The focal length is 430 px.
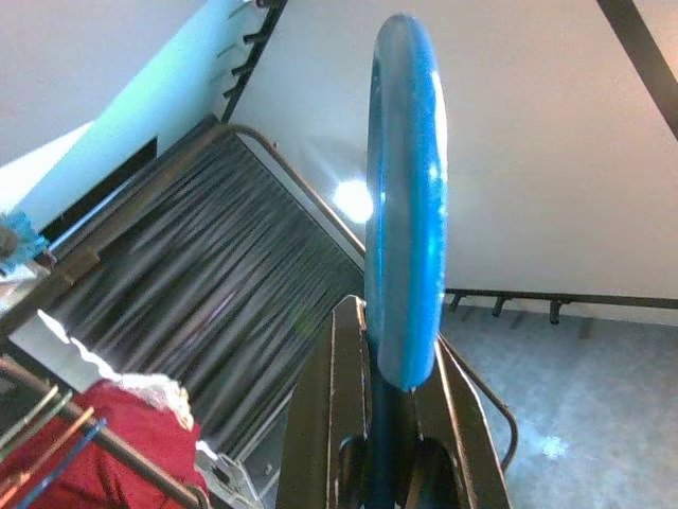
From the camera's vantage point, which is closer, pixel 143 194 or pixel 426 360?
pixel 426 360

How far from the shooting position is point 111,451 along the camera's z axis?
56.1 cm

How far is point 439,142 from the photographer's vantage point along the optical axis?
0.213 ft

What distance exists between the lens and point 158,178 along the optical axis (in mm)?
792

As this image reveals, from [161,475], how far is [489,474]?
648 mm

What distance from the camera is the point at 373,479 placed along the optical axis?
7.2 centimetres

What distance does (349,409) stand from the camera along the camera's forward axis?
2.74 inches

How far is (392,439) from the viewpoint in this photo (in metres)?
0.071

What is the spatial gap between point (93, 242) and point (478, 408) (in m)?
0.760

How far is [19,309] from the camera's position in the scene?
0.644m

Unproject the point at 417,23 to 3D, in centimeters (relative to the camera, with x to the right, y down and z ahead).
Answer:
(1.4, -4.1, 7.7)

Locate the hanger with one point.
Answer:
(406, 203)

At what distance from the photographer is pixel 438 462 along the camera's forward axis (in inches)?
2.62

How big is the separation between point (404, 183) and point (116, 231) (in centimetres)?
76.7

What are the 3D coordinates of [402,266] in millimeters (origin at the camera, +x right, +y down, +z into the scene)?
(9, 3, 63)
